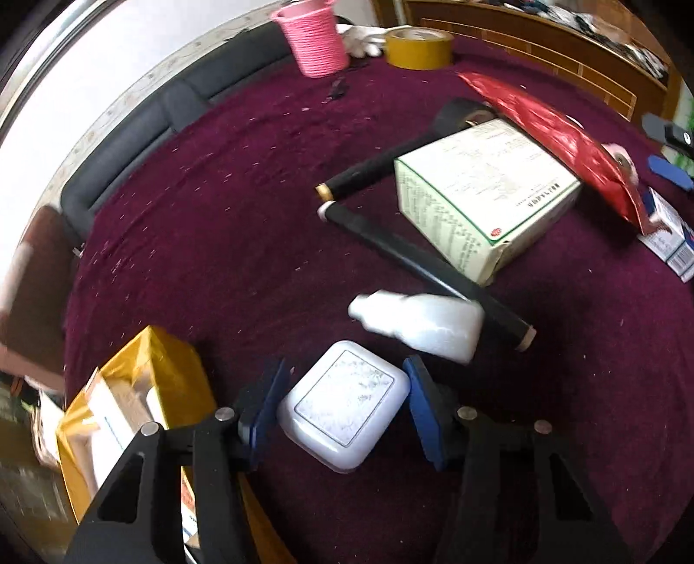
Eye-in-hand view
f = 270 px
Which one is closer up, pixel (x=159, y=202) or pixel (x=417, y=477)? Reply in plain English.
The closer one is pixel (x=417, y=477).
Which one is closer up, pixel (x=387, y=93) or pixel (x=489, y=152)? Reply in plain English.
The closer one is pixel (x=489, y=152).
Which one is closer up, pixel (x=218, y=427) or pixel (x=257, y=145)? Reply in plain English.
The closer one is pixel (x=218, y=427).
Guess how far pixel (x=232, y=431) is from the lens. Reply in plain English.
Depth: 6.9 cm.
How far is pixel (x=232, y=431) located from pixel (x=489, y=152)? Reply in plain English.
16.5 cm or so.
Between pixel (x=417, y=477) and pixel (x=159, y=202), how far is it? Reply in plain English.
Looks like 37.5 cm.
